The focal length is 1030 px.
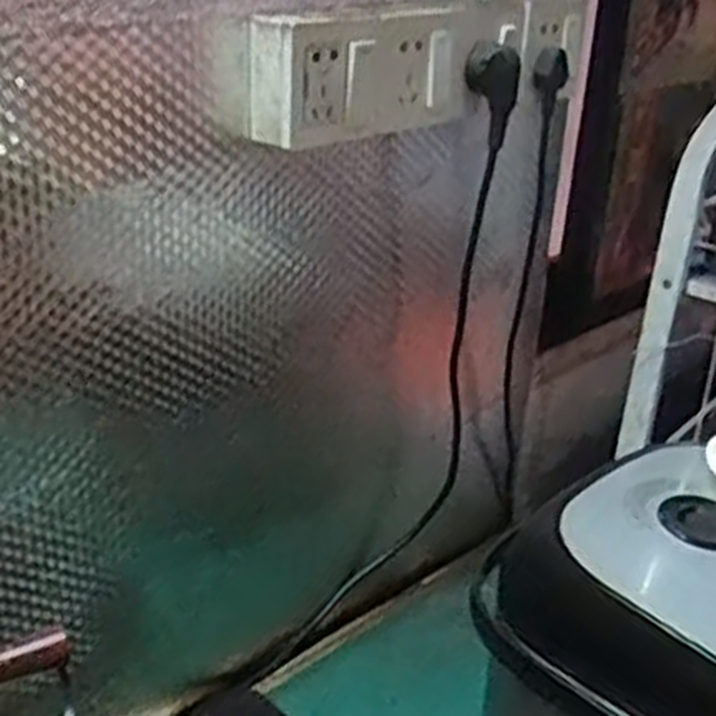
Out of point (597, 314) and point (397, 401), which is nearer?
point (397, 401)

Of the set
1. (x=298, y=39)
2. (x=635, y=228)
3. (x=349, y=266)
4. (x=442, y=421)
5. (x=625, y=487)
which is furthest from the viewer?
(x=635, y=228)

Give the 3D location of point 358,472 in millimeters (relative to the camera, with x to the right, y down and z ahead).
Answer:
(0, 110, 993)

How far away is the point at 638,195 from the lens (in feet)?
4.11

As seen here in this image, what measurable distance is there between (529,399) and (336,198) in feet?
1.51

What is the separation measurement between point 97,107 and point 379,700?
583 mm

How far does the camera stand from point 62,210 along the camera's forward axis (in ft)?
2.15

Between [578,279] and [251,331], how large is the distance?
58.7cm

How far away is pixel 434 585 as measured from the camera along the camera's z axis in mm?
1138

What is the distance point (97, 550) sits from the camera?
778mm

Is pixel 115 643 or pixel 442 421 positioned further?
pixel 442 421

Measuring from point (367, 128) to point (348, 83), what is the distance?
4.4 centimetres

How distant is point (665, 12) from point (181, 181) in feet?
2.31

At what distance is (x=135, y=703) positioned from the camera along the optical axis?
87.8 centimetres

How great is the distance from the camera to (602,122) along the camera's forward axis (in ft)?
3.93

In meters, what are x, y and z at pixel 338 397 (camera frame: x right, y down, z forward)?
(-0.018, 0.036, 0.935)

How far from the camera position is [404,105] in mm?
807

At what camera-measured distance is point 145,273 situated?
0.72 metres

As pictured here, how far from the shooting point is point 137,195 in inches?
27.50

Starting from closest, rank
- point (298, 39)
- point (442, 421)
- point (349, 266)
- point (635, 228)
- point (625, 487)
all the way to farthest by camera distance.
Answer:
point (298, 39)
point (625, 487)
point (349, 266)
point (442, 421)
point (635, 228)

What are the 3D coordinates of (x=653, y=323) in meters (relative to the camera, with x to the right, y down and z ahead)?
(0.322, -0.038, 1.125)

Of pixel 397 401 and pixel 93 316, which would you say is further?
pixel 397 401
